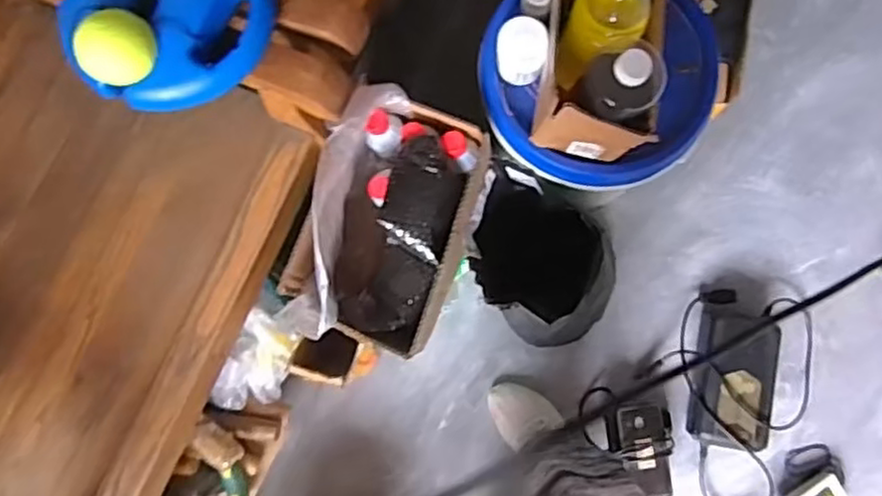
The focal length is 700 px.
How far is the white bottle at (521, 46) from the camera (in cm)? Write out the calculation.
Edge pixels: (520, 15), (520, 87)
True size ≈ 9.0 cm
Apparent size = 87 - 15 = 72 px
Distance = focal length * true size / apparent size = 700 * 9.0 / 72 = 87.5 cm
